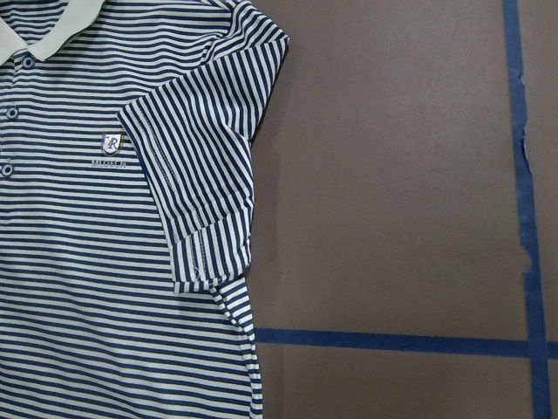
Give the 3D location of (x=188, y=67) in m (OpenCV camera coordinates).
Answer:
(-0.074, -0.115, 0.329)

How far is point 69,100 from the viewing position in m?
0.346

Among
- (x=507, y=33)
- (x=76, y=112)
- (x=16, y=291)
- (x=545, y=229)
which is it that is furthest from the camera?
(x=76, y=112)

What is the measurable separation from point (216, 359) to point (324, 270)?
0.097 m

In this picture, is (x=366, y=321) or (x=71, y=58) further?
(x=71, y=58)

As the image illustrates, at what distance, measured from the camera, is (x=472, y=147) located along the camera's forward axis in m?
0.271

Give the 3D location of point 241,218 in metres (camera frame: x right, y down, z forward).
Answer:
(-0.027, 0.007, 0.282)

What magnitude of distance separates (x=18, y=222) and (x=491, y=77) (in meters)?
0.378

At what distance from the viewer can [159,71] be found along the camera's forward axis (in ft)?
1.089

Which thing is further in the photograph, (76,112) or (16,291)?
(76,112)

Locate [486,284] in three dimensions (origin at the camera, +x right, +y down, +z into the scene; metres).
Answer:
(0.130, 0.048, 0.253)

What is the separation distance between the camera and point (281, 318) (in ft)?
0.910

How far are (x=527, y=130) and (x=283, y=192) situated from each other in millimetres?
168

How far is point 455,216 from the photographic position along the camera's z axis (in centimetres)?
26.5

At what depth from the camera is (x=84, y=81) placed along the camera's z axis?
13.67 inches

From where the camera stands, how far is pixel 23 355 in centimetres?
30.8

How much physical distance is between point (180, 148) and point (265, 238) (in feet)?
0.318

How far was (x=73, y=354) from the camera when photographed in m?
0.298

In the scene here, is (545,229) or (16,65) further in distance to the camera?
(16,65)

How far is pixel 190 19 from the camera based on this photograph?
13.18 inches

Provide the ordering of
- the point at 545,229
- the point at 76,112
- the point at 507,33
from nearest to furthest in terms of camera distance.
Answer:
the point at 545,229
the point at 507,33
the point at 76,112

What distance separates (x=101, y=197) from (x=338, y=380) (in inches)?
8.87

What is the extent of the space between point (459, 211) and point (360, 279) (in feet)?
0.259
